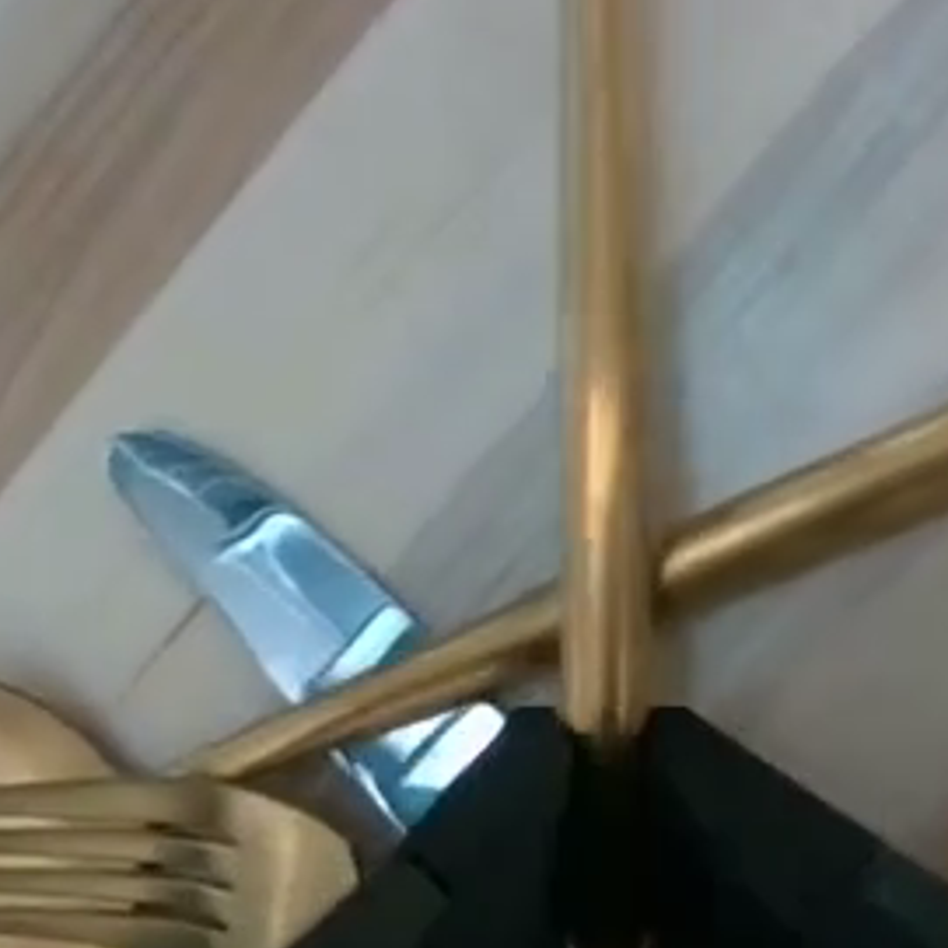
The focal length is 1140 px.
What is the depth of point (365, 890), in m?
0.07
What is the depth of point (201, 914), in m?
0.12
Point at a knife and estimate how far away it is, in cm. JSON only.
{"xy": [323, 624], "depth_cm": 12.5}
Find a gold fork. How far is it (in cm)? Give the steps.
Position in the image: (159, 869)
Edges: (104, 946), (130, 784)
Size in pixels = √((130 - 104)² + (946 - 784)²) = 164 px
Actual size ≈ 1.8 cm
Depth = focal length × actual size / size in pixels = 1140 × 1.8 / 164 = 12.5 cm
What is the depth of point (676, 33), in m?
0.12
